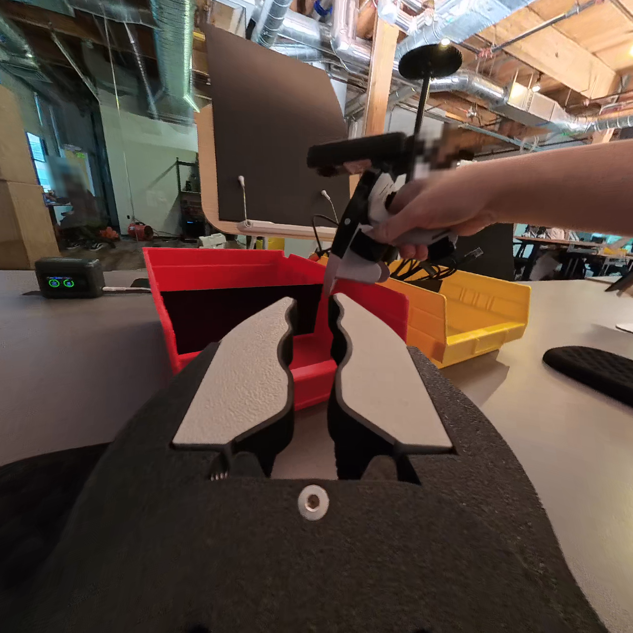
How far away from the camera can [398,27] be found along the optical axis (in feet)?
8.196

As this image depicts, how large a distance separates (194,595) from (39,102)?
7500 mm

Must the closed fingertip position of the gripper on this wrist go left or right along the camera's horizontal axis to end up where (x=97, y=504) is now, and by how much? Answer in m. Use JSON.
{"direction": "left", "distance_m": 0.042}

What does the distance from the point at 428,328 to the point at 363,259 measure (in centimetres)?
11.2

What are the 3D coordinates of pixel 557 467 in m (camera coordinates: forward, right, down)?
(0.212, 0.192, 0.121)

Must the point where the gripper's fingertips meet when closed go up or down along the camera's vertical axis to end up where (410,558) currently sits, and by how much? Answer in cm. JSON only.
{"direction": "down", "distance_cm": 4.7}

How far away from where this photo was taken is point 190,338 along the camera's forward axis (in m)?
0.295

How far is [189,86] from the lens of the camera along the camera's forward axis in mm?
4720

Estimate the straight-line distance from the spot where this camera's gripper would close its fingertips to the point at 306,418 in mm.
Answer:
135

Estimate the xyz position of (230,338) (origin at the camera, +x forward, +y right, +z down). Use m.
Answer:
(0.096, -0.031, 0.008)

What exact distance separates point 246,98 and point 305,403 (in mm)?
594

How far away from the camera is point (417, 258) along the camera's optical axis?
28.4 cm

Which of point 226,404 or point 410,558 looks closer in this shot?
point 410,558

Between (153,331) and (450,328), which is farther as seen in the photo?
(450,328)

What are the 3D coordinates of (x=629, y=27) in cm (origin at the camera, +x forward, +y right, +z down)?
(336.6, 396.8, -365.9)

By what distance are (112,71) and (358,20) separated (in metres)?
4.545

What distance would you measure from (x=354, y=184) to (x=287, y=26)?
11.252 ft

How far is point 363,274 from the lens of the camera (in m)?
0.286

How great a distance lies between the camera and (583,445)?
24.0 cm

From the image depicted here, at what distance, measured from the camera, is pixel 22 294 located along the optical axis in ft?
1.406

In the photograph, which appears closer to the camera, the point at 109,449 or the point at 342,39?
the point at 109,449

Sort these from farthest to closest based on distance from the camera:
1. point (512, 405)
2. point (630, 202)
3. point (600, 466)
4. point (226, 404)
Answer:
1. point (512, 405)
2. point (600, 466)
3. point (630, 202)
4. point (226, 404)

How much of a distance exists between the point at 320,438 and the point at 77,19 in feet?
21.433

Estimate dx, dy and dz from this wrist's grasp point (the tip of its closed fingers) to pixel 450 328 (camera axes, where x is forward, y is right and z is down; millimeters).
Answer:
(340, 244, 30)

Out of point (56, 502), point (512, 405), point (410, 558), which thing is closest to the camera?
point (410, 558)

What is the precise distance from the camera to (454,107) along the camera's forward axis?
15.865 ft

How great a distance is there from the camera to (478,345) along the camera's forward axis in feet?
1.079
